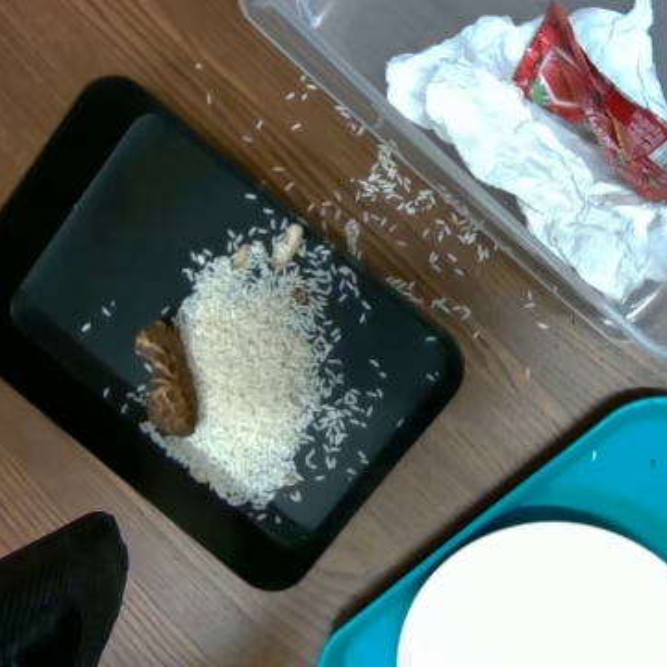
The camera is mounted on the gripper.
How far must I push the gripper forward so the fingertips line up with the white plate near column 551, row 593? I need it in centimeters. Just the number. 18.6
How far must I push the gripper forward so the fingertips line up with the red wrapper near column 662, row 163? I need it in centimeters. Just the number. 23.7
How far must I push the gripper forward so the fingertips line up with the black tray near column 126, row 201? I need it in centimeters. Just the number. 30.3
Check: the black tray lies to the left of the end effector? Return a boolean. true
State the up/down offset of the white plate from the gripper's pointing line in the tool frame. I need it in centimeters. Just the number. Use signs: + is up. -22.6
